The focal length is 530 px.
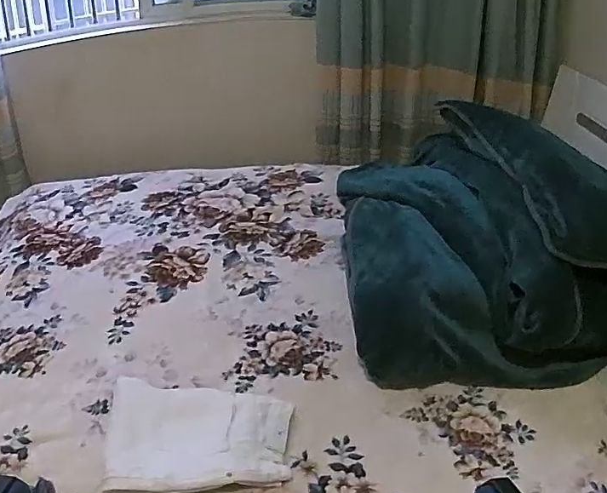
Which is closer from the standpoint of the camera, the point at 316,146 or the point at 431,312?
the point at 431,312

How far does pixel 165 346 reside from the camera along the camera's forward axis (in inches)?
38.05

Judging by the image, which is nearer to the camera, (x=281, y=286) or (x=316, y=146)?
(x=281, y=286)

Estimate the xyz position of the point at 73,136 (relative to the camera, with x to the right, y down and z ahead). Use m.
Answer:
(-0.843, -0.437, 1.798)

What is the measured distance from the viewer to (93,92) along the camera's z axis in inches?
67.80

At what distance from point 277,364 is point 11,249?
85.8cm

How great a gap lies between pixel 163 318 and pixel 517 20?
1.49 m

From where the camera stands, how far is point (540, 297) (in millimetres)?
850

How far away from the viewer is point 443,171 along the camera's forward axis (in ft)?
4.06

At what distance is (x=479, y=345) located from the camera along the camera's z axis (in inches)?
35.00

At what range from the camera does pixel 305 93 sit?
5.868ft

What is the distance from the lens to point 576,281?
86.7 centimetres

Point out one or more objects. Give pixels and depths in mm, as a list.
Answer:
- dark teal blanket (510, 262): 923 mm

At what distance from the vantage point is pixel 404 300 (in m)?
0.90

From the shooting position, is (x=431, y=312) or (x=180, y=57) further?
(x=180, y=57)

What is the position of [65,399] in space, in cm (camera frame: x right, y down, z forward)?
(-42.6, 26.6, 83.5)

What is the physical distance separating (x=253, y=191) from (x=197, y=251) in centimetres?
32.7

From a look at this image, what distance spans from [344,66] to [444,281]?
0.98 m
